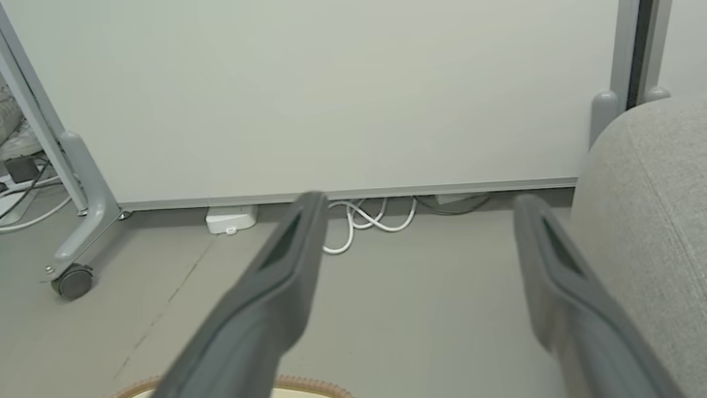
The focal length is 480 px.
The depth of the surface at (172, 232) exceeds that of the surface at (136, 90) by 18 cm.
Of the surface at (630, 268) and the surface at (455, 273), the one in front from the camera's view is the surface at (630, 268).
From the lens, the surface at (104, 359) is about 78 cm away.
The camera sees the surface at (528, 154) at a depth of 79 cm.
